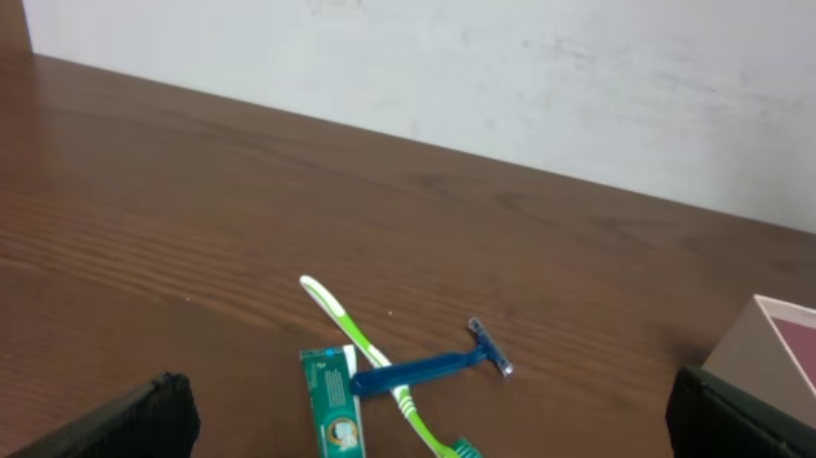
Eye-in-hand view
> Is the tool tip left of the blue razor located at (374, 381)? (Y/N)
N
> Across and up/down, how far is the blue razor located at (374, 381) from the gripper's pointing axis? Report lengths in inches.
left by 1.0 in / down by 5.3 in
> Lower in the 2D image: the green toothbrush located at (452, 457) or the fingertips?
the green toothbrush located at (452, 457)
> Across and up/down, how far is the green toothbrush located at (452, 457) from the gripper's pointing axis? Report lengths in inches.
right by 0.7 in / down by 6.0 in
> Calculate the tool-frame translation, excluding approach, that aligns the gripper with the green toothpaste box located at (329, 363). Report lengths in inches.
left by 2.1 in / down by 5.2 in
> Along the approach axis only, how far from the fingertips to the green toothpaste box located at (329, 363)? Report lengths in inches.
6.1 in
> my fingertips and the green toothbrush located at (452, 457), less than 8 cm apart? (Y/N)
N
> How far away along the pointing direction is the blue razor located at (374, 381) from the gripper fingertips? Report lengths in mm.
143 mm
